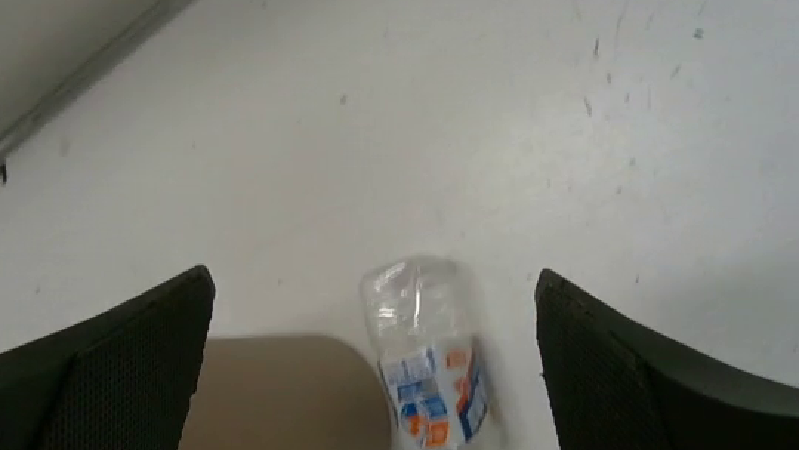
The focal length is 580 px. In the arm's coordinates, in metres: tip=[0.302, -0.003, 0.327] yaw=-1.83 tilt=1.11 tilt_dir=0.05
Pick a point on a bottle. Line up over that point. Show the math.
Bottle: pixel (415, 308)
Where the gripper would land: (615, 289)
Gap right in the picture ≈ -0.166 m
Gap up in the picture ≈ -0.017 m
Picture right, in the arm's axes = (cos(yaw), sin(yaw)) = (cos(-1.83), sin(-1.83)) = (-0.256, -0.967)
Picture up, in the arm's axes = (-sin(yaw), cos(yaw)) = (0.967, -0.256)
Move = gap right * picture right + gap up * picture up = -0.166 * (-0.256, -0.967) + (-0.017) * (0.967, -0.256) = (0.026, 0.165) m
Target = tip + move = (0.302, -0.003) + (0.026, 0.165) = (0.328, 0.162) m
Distance to move = sqrt(0.026^2 + 0.165^2) = 0.167 m
Already lined up (within 0.02 m)? 0.167 >= 0.02, so no
